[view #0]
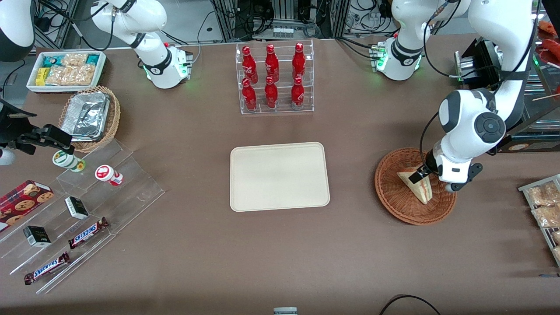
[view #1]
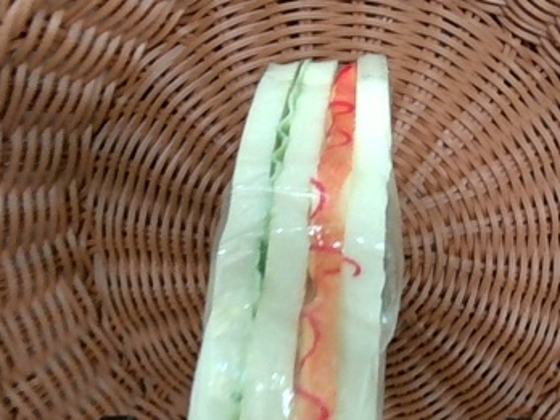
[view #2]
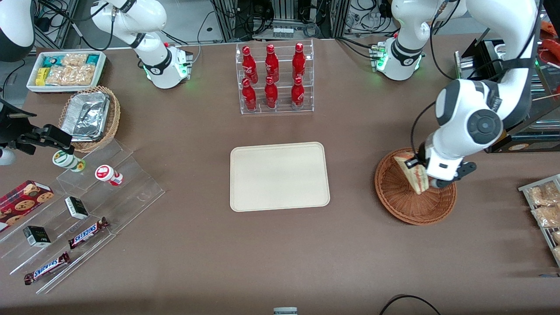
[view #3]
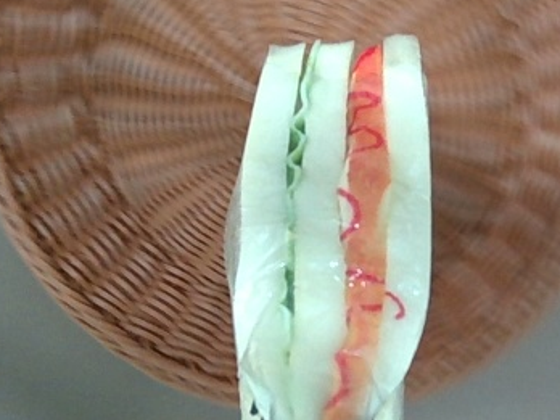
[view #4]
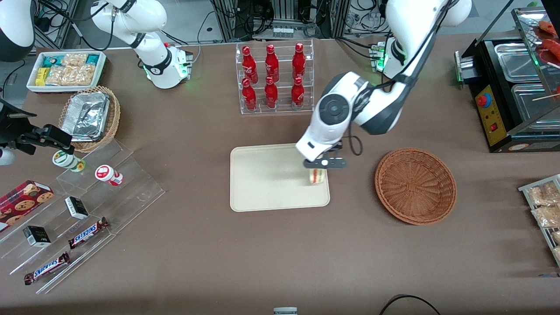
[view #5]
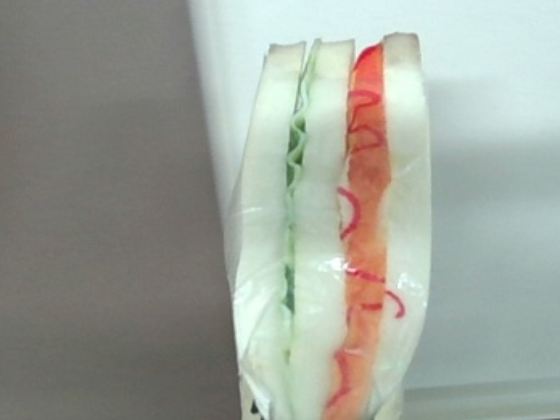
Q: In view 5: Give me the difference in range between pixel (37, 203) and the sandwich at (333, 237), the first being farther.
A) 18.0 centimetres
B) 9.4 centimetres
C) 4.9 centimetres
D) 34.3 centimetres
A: A
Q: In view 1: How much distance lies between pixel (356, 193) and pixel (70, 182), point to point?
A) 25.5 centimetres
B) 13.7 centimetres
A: B
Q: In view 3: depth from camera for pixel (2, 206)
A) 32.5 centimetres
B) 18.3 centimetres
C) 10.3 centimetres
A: A
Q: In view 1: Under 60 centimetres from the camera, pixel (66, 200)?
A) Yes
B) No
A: A
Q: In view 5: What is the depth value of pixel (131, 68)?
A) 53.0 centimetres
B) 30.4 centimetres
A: B
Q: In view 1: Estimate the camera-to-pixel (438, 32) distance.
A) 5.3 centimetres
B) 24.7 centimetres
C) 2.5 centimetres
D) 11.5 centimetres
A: B
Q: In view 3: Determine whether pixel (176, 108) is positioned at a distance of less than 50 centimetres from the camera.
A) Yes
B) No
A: A
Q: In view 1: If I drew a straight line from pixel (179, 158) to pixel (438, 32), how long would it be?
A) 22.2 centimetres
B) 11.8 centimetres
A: B
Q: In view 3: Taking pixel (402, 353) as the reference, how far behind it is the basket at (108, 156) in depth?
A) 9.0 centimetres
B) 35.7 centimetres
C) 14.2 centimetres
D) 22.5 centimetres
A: D
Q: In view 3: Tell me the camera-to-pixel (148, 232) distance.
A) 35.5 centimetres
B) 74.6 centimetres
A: A
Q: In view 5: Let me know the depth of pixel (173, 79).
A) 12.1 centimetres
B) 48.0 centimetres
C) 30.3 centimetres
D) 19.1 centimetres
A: C
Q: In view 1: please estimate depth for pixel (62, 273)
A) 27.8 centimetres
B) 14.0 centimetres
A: A
